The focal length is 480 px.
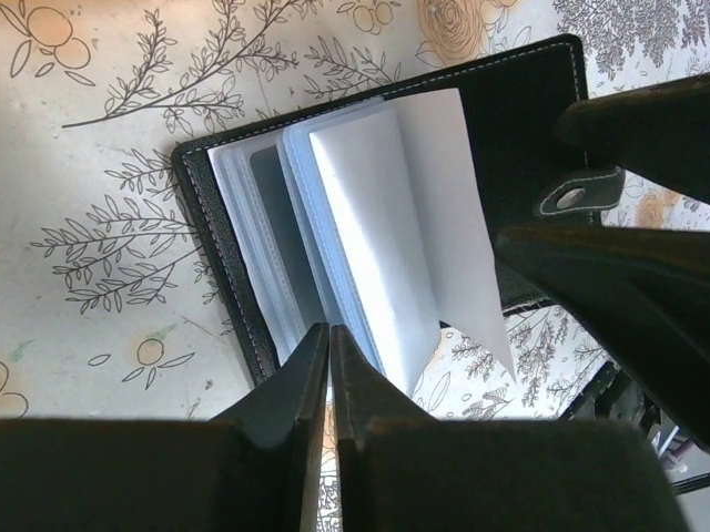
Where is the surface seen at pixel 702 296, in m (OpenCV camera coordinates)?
(0.074, 0.007, 0.103)

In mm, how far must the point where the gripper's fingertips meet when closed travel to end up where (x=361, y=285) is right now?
18

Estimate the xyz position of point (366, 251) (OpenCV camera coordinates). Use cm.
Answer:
(0.4, -0.5, 15.4)

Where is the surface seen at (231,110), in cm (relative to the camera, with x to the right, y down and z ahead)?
(-4.0, -5.0, 15.3)

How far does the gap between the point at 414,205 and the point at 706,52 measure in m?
0.330

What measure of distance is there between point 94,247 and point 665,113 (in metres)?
0.169

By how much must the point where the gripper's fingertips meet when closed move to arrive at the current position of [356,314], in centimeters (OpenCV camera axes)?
(0.8, -0.5, 0.6)

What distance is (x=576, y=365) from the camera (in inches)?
11.70

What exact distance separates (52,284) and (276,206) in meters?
0.068

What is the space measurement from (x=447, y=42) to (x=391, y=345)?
0.132m

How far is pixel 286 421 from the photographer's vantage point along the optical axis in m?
0.075

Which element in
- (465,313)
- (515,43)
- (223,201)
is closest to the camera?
(223,201)

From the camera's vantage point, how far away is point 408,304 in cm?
17.2

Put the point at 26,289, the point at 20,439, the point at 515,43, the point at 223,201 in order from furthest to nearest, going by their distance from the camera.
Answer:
the point at 515,43 → the point at 223,201 → the point at 26,289 → the point at 20,439

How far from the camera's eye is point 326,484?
0.318 ft

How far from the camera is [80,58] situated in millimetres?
126

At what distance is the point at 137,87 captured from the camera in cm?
13.5

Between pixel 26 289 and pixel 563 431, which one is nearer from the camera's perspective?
pixel 563 431

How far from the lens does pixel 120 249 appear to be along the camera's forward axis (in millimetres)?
137

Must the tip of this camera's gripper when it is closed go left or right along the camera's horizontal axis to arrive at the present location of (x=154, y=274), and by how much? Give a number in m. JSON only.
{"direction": "left", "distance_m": 0.054}

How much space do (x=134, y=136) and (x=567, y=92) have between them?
0.150 metres

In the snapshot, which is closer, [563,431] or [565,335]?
[563,431]

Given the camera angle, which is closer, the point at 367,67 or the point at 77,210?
the point at 77,210

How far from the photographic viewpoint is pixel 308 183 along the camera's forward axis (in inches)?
5.47

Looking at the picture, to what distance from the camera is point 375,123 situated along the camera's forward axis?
158mm

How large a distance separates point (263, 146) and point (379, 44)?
0.072 m

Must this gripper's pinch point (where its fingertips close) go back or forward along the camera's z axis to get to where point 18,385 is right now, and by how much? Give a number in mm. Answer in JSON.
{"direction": "back", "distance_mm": 24}
